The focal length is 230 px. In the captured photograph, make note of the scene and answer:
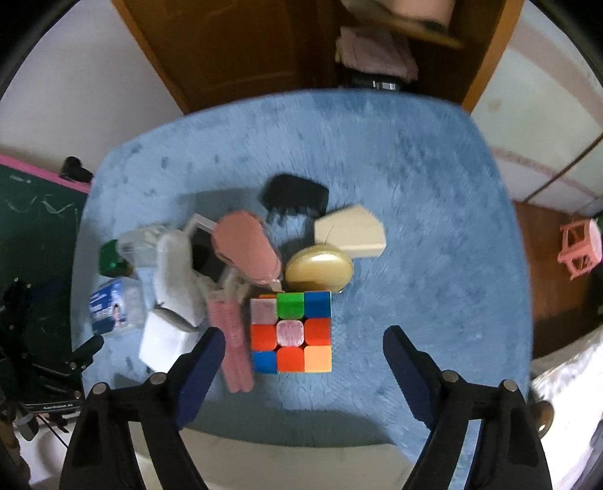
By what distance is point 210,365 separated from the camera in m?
0.090

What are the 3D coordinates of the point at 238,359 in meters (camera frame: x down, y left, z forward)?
(0.075, 0.054, 0.173)

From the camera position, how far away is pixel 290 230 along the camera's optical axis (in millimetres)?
216

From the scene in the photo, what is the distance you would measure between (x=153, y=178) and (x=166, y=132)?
9.0 cm

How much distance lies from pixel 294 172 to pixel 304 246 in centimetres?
8.2

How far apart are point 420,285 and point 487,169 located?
0.628 ft

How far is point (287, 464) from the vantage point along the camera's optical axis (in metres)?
0.136

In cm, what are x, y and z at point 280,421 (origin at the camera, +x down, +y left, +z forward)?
(14.4, 2.3, 18.1)

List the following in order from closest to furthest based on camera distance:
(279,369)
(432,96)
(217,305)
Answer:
(279,369) → (217,305) → (432,96)

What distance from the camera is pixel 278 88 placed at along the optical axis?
978 mm

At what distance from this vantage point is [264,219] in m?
0.221

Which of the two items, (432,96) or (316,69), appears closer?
(432,96)

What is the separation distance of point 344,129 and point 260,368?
0.257m

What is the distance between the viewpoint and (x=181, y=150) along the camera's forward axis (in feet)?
0.833

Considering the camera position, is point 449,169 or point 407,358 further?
point 449,169

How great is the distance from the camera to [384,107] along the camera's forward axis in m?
0.239

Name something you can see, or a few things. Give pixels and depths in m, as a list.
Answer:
- pink bar (231, 339): 0.171 m
- beige box (350, 232): 0.187 m
- black adapter (295, 192): 0.201 m
- colour cube (291, 332): 0.147 m
- gold oval case (318, 270): 0.172 m

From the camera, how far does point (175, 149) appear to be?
0.841 ft
